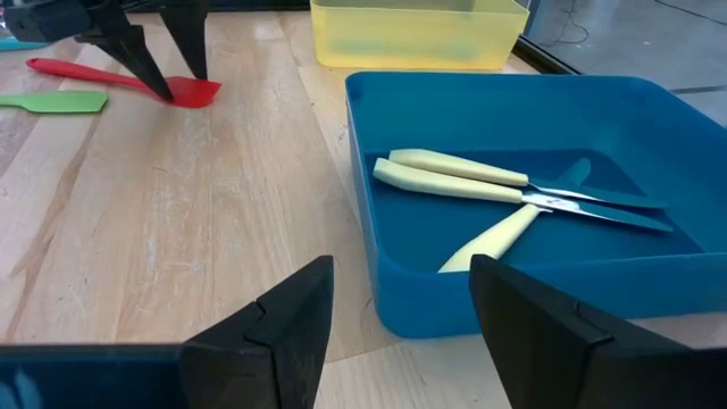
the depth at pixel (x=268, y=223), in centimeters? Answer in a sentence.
In this image, the depth of pixel (x=268, y=223) is roughly 24.9 cm.
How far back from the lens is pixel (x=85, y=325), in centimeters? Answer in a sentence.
Pixel (x=85, y=325) is at a depth of 18.8 cm.
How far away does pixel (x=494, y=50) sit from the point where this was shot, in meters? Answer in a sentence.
Pixel (x=494, y=50) is at a depth of 0.446 m.
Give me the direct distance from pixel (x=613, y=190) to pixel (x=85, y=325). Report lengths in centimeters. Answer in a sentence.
The distance of pixel (x=613, y=190) from pixel (x=85, y=325) is about 37.6 cm.
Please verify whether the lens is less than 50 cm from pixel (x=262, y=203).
Yes
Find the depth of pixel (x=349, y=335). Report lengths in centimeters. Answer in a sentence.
Pixel (x=349, y=335) appears at a camera distance of 19.5 cm.
